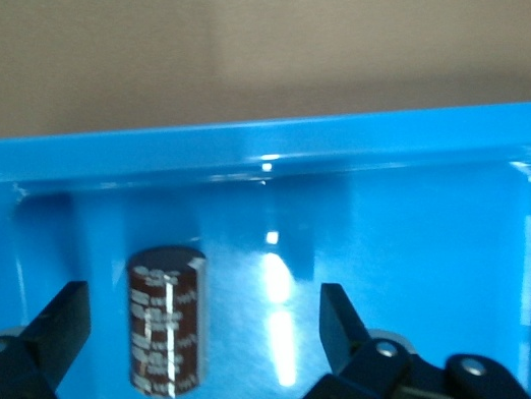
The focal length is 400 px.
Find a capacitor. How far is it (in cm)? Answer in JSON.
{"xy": [168, 309], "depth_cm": 13.5}
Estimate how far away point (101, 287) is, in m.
0.160
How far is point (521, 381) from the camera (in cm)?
17.5
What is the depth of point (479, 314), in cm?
17.0
